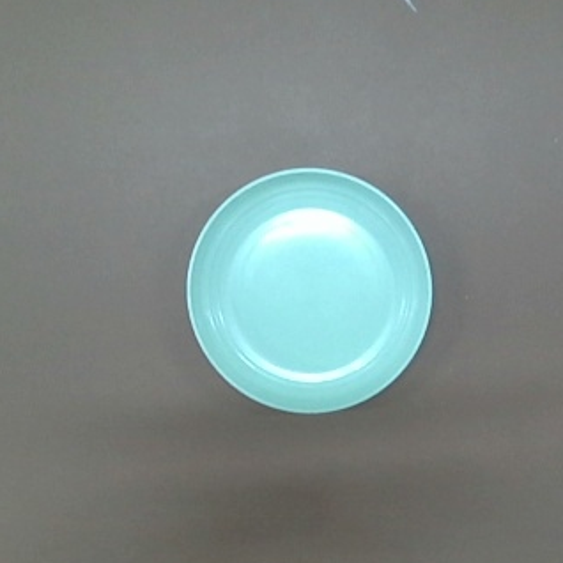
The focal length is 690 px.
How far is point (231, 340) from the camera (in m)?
0.571
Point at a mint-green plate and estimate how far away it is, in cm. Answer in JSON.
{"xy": [308, 269], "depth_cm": 57.1}
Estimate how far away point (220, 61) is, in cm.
55.3
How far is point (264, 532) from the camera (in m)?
0.604
